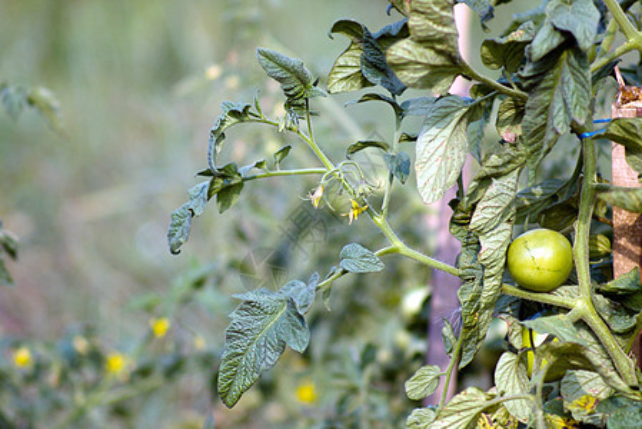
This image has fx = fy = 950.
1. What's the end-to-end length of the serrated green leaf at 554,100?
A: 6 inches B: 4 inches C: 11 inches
B
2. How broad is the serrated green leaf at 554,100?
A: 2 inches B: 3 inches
A
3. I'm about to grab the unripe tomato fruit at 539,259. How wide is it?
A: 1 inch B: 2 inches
B
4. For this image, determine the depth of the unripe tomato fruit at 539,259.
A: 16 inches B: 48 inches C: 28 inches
C
